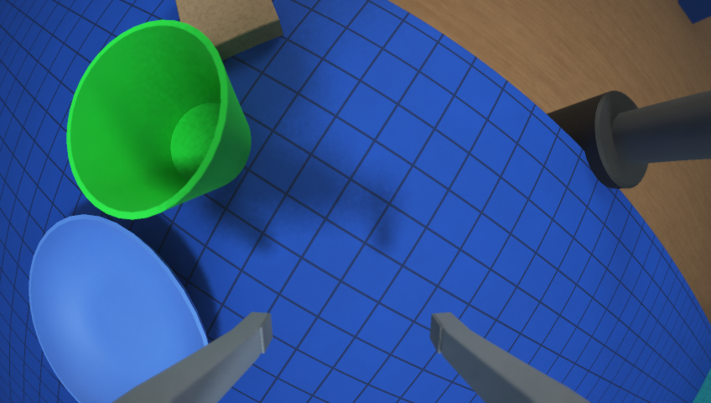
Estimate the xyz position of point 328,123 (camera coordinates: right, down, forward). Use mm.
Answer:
(-18, -52, 207)

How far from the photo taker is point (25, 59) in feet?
0.59

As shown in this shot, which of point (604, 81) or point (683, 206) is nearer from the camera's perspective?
point (604, 81)

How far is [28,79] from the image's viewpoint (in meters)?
0.18

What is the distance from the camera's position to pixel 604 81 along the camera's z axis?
1.01m

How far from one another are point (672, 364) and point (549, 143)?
0.42 m

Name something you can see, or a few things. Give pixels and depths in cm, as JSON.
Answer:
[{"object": "box", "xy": [231, 23], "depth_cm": 17.8}, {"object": "cup", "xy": [155, 122], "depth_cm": 17.3}, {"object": "bowl", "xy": [107, 309], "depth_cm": 19.2}]

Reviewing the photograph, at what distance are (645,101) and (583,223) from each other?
5.100 ft

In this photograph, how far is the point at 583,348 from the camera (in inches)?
9.06

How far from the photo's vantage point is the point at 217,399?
0.08 metres

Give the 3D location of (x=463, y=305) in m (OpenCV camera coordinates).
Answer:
(0.080, 0.077, 0.218)

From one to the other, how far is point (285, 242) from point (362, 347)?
9.4 centimetres

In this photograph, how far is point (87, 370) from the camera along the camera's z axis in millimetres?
177

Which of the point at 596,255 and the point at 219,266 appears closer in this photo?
the point at 219,266

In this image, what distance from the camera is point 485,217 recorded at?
8.56 inches

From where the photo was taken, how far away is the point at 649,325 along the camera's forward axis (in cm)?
24.0

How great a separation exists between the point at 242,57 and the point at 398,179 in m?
0.14

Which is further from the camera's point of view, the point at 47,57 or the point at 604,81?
the point at 604,81
